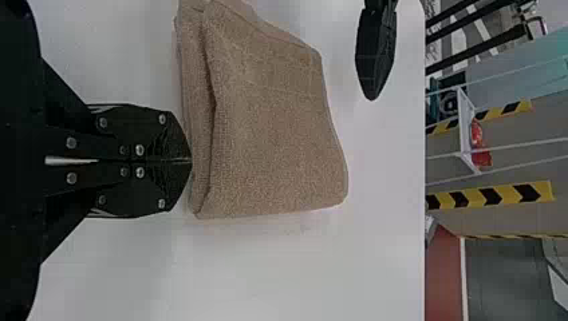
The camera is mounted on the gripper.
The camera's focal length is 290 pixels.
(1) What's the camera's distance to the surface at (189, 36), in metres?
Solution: 0.249 metres
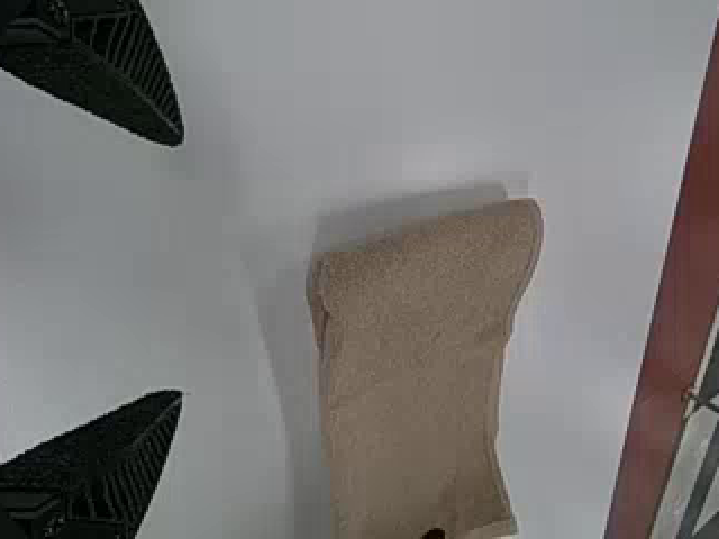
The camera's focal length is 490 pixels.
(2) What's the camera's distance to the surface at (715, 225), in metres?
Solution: 2.407 metres
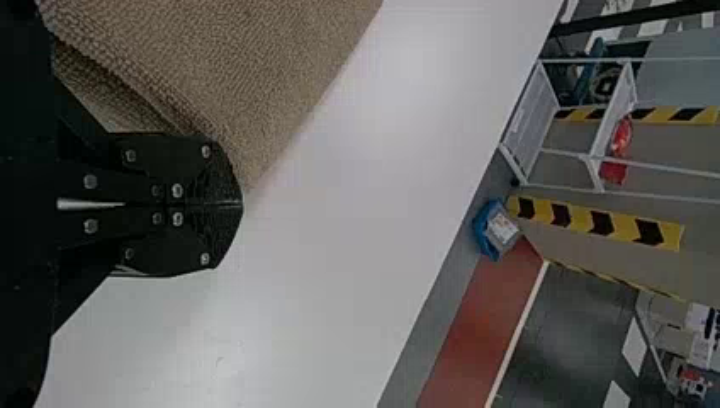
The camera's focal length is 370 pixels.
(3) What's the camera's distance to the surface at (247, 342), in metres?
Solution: 0.264 metres
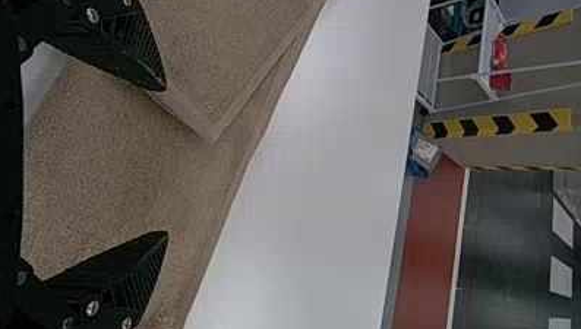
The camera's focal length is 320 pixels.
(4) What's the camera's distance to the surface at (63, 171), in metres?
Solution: 0.217 metres
